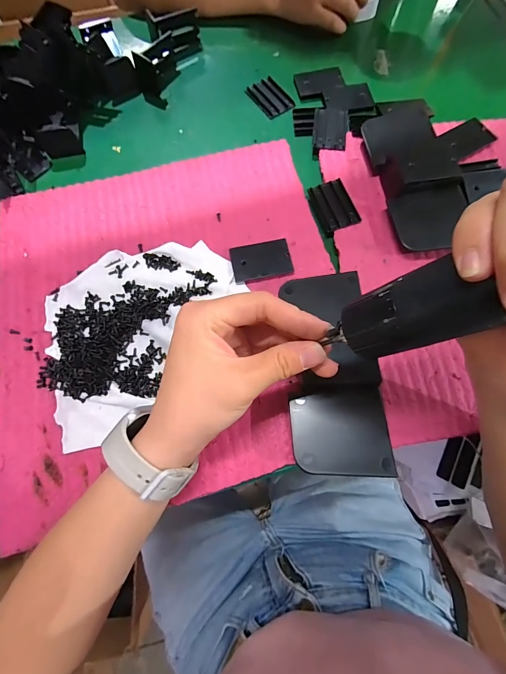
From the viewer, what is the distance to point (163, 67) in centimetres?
40.1

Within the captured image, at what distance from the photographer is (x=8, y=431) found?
274 mm

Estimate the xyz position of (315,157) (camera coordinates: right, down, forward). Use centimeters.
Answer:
(6.8, -19.4, 35.4)

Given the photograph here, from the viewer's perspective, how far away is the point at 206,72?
15.96 inches

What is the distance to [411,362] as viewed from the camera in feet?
0.920

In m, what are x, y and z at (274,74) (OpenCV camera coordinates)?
(0.026, -0.316, 0.393)

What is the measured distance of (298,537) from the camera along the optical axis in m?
0.417

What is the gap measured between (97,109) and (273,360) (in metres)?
0.391

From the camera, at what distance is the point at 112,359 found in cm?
28.6

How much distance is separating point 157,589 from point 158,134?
59.1cm

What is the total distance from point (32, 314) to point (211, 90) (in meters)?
0.330

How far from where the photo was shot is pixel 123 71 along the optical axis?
377mm

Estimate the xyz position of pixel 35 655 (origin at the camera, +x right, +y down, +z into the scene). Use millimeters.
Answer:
(-137, 200, 206)

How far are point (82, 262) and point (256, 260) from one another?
17.1 centimetres

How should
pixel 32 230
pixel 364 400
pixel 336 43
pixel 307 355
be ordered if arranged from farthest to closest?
1. pixel 336 43
2. pixel 32 230
3. pixel 364 400
4. pixel 307 355

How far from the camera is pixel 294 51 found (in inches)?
16.04

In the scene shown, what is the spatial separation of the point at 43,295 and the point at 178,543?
0.372 m

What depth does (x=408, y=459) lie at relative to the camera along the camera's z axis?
2.824 ft

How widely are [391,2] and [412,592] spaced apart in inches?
28.44

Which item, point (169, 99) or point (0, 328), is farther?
point (169, 99)

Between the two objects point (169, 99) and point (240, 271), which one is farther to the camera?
point (169, 99)

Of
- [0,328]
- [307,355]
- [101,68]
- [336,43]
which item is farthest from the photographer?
[336,43]

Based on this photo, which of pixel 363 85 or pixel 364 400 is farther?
pixel 363 85
